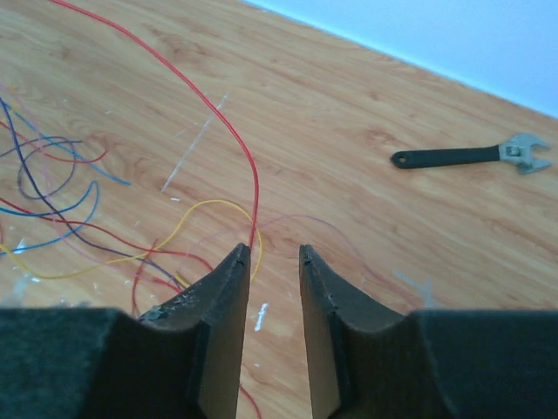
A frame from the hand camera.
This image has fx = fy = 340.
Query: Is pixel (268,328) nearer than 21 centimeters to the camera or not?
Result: no
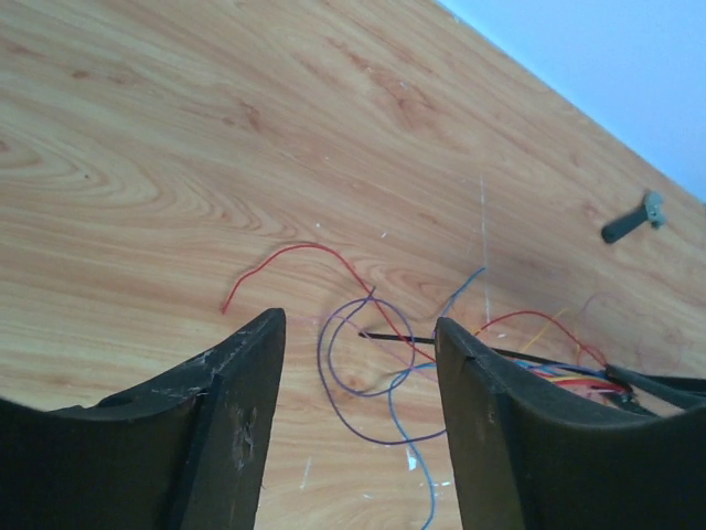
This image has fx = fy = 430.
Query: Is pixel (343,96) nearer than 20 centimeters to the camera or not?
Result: no
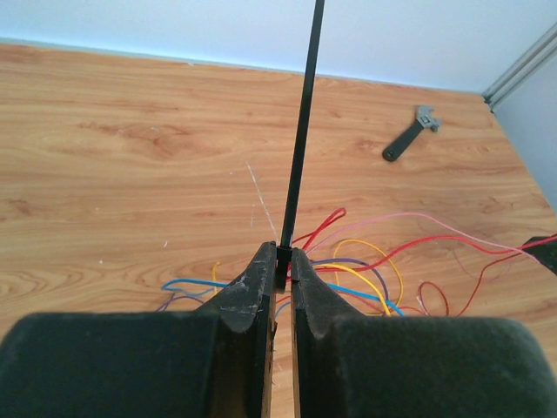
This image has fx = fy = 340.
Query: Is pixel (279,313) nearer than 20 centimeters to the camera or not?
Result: no
